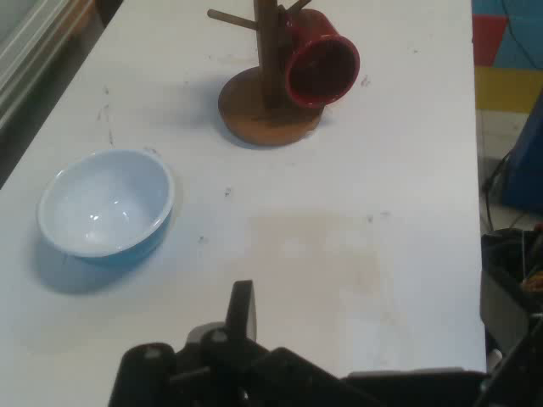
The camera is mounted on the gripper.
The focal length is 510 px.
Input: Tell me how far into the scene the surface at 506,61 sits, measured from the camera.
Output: It's about 1.352 m away.
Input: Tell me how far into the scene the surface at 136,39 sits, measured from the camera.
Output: It's about 0.827 m away.
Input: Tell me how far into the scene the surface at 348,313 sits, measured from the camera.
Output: It's about 0.539 m away.
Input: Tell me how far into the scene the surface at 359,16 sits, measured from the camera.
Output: It's about 0.854 m away.
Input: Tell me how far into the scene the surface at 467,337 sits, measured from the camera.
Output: It's about 0.522 m away.
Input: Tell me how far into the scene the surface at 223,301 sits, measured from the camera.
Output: It's about 0.548 m away.
